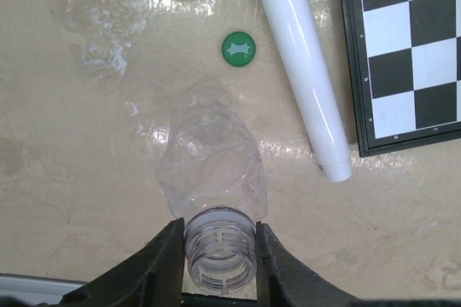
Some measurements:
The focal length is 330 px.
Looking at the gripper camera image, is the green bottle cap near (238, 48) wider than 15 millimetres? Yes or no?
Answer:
Yes.
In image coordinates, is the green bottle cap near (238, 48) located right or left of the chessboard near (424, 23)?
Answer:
left
